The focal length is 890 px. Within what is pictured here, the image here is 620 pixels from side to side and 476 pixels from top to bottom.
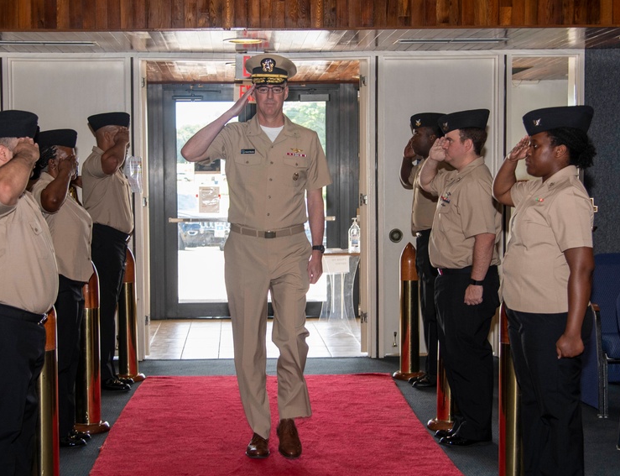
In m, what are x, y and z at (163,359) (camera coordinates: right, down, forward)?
(-1.22, 1.01, 7.35)

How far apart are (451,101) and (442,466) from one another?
3760 millimetres

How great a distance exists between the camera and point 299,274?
4426 millimetres

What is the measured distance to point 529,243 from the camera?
11.3 feet

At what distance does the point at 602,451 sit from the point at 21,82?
17.0 feet

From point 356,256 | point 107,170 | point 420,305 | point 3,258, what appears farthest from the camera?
point 356,256

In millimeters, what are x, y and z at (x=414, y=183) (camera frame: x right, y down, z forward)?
(748, -389, 6405)

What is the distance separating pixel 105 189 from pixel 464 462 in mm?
3018

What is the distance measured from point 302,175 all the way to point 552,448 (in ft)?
6.02

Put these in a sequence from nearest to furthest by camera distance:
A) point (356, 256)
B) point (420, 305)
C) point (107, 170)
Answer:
point (107, 170) < point (420, 305) < point (356, 256)

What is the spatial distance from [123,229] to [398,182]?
243 centimetres

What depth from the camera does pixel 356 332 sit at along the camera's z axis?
8.71 metres

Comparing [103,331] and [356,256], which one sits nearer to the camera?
[103,331]

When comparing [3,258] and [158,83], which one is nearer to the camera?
[3,258]

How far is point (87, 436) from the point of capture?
16.0ft

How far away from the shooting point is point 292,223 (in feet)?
14.5

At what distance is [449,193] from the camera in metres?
4.83

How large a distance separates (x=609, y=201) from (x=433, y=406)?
9.27ft

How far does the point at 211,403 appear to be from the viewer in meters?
5.71

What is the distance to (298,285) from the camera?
14.6 feet

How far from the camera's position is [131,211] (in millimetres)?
6205

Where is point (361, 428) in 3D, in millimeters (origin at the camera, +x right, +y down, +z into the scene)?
(293, 1092, 5108)

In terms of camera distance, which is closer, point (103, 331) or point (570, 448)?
point (570, 448)
